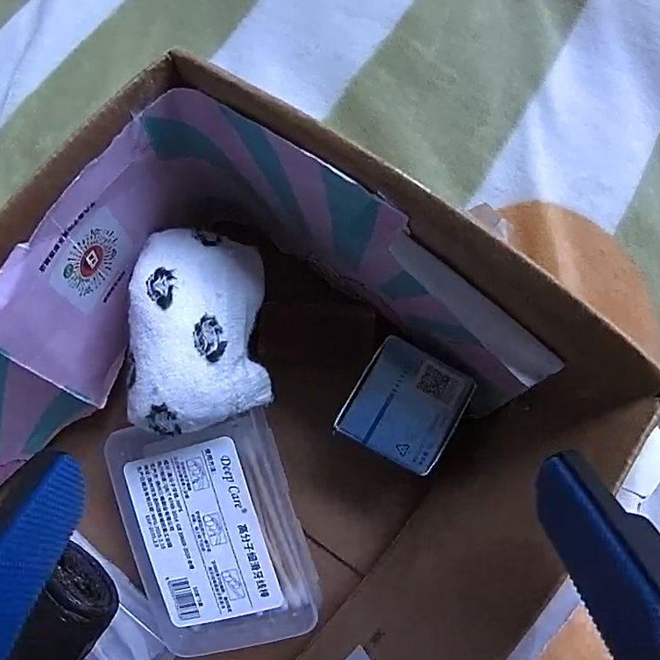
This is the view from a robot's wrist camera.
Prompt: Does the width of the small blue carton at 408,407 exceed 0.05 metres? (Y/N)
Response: N.

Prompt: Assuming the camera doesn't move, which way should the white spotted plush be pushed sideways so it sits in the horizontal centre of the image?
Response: Right.

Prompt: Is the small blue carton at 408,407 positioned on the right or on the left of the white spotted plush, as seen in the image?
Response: Right.

